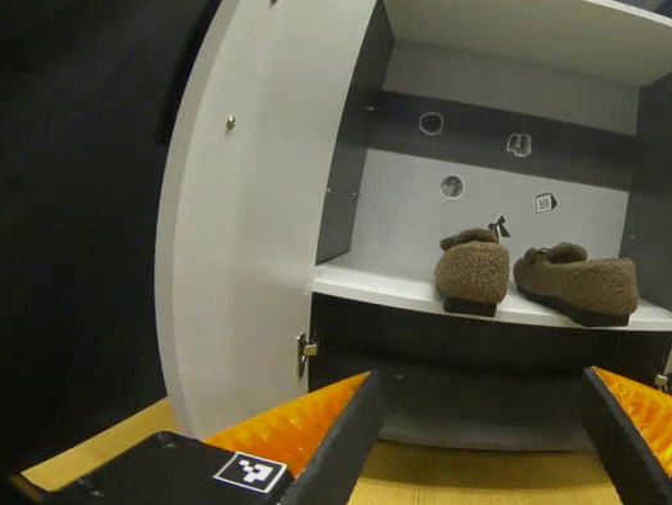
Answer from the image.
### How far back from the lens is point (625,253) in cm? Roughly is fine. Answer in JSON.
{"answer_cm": 60}

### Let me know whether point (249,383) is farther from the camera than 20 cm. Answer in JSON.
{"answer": true}

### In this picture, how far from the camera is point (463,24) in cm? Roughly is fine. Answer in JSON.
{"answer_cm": 54}

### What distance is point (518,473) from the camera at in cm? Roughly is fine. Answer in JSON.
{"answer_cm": 60}

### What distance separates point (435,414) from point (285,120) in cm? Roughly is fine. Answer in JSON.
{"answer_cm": 52}

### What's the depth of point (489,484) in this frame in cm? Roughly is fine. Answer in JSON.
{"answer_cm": 58}

